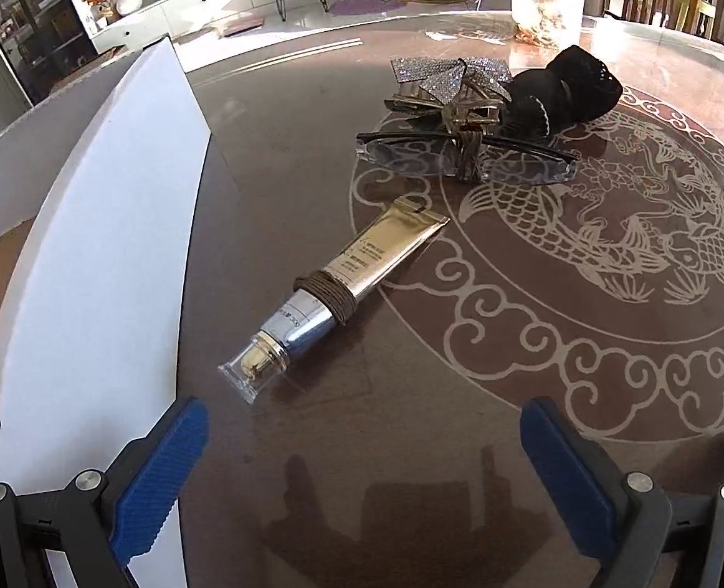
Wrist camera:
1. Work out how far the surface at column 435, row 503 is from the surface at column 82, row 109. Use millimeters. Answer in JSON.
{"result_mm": 354}
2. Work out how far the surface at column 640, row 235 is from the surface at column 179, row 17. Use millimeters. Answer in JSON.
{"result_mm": 2940}
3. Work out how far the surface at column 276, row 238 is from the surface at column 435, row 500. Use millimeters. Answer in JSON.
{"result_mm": 161}
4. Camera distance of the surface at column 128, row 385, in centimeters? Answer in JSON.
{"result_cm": 13.2}
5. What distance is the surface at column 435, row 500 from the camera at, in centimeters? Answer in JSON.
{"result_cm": 13.4}
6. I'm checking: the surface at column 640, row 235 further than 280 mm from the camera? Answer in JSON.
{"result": false}
